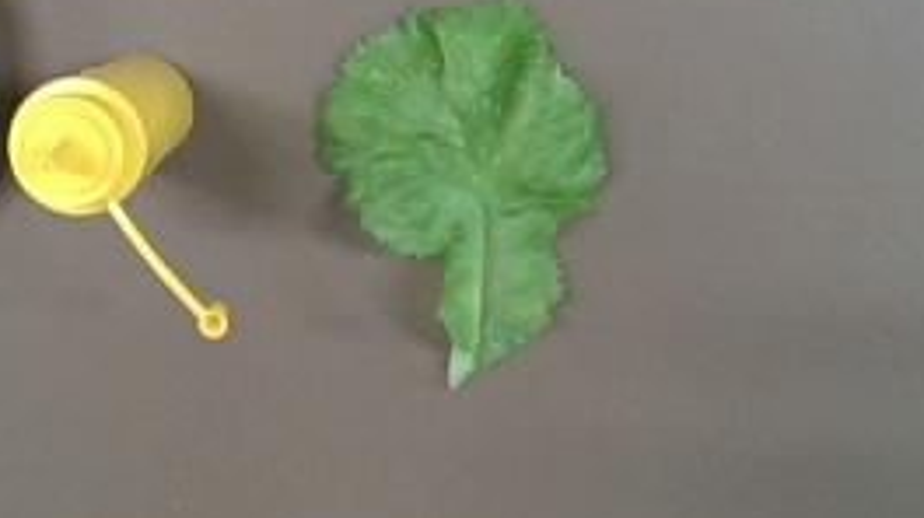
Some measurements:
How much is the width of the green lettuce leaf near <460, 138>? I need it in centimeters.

Roughly 11.2 cm.

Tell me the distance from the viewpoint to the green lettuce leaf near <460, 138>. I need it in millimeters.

Roughly 586 mm.

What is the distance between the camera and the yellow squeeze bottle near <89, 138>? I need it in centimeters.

Around 45.0 cm.

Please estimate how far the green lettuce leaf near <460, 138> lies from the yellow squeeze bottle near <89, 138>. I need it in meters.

It comes to 0.191 m.

